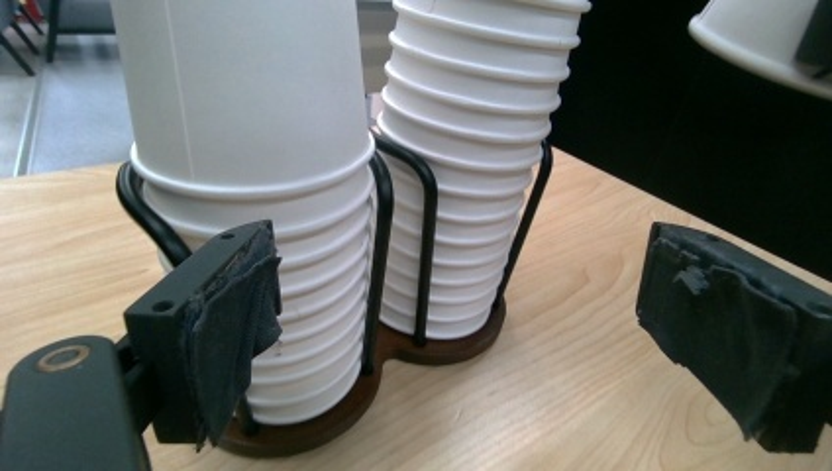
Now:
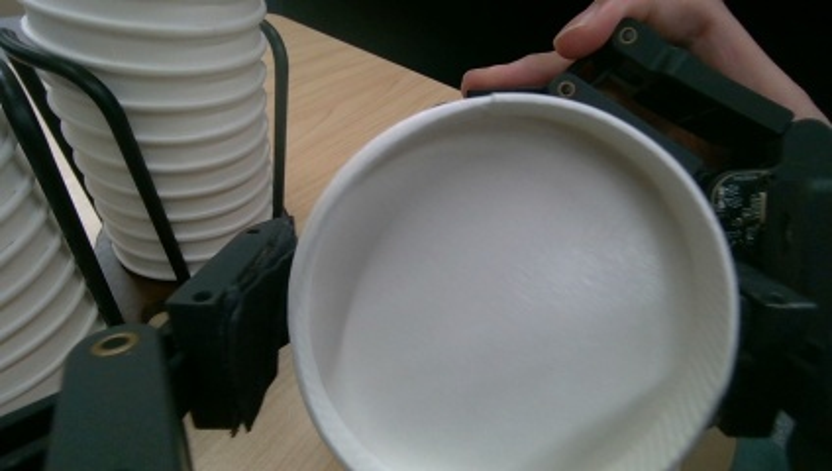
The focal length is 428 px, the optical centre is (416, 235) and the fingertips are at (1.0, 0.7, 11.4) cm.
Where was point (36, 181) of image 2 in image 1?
[373, 240]
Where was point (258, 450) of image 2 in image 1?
out of view
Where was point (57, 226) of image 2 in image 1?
[368, 274]
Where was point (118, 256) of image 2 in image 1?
[381, 306]
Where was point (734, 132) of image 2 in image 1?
out of view
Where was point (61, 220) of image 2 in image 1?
[376, 270]
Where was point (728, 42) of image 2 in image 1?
out of view
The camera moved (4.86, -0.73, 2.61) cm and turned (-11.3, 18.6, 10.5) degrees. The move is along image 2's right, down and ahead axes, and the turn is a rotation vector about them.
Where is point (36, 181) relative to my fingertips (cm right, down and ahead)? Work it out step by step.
Same point in image 1: (373, 240)
Lens distortion: small
Without the rotation = (373, 240) rotated by (11.3, -18.6, -10.5) degrees = (214, 173)
Shift in x = 214 - 36 = 178 px
Pixels from centre = 214 - 416 = -202 px
Depth = (focal length × move right - pixels from centre × move ahead) / shift = (428 × 4.86 - (-202) × 2.61) / 178 = (2080.08 - (-527.22)) / 178 = 2607.3 / 178 = 14.6 cm
Right of the camera ≈ -13.1 cm
Down from the camera ≈ -1.9 cm
From the fingertips = (right, down, depth) - fingertips = (-13.1, -1.9, 14.6) - (1.0, 0.7, 11.4) = (-14.1, -2.6, 3.2) cm
Would closing now pinch that exact spot? no
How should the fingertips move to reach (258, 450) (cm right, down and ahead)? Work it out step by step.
Same point in image 1: out of view, so can't triangulate
Estimated depth ≈ 18.4 cm
Right of the camera = (x - centre x) × depth / focal length = (258 - 416) × 18.4 / 428 = -6.8 cm
Down from the camera = (y - centre y) × depth / focal length = (450 - 235) × 18.4 / 428 = 9.2 cm
From the fingertips = (right, down, depth) - fingertips = (-6.8, 9.2, 18.4) - (1.0, 0.7, 11.4) = (-7.8, 8.5, 7.0) cm
Would closing now pinch that exact spot? no
